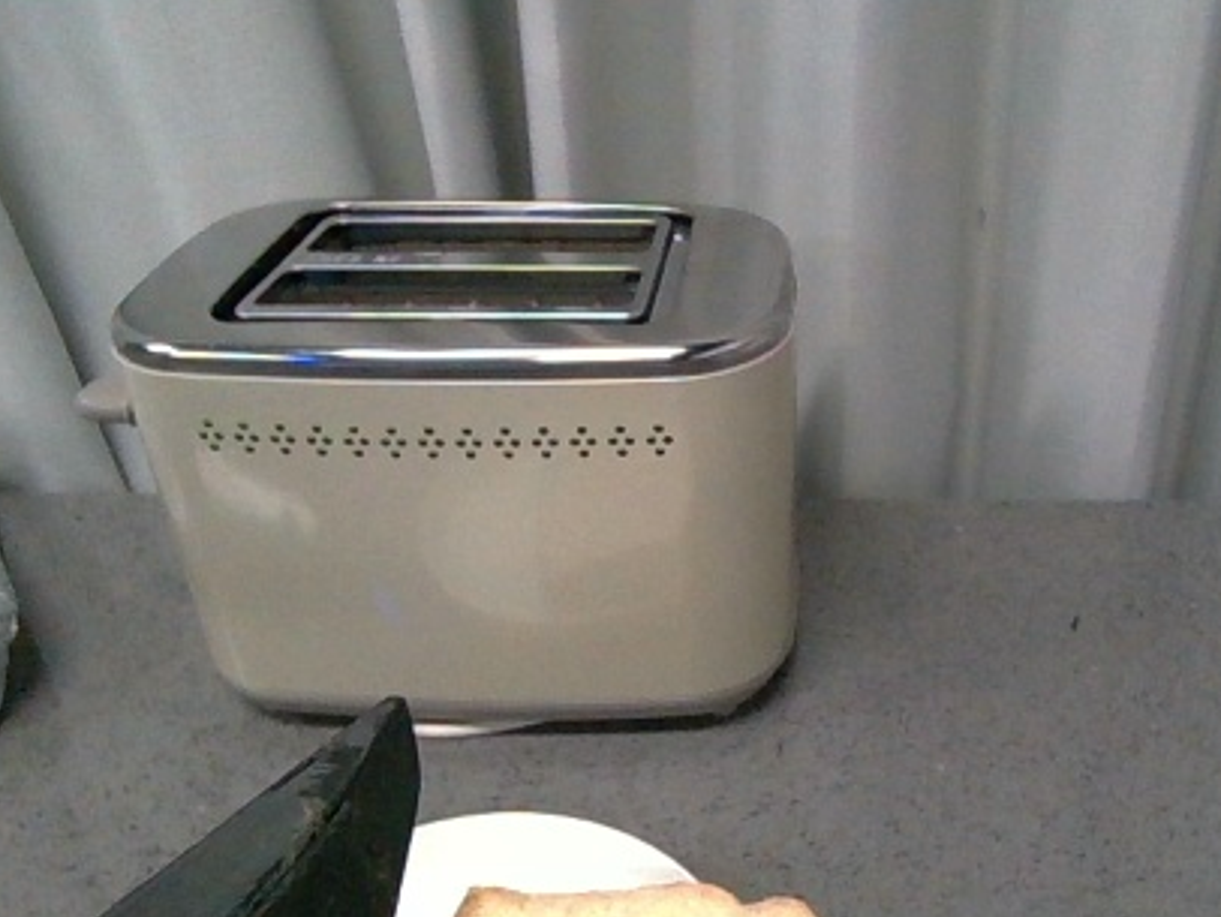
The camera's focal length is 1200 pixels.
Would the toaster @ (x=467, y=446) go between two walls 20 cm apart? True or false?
false
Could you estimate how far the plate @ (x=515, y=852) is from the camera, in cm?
Roughly 43.6 cm.
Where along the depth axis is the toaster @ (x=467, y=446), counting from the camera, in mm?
422 mm from the camera.
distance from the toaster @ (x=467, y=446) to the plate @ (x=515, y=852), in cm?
Straight line: 14.9 cm.
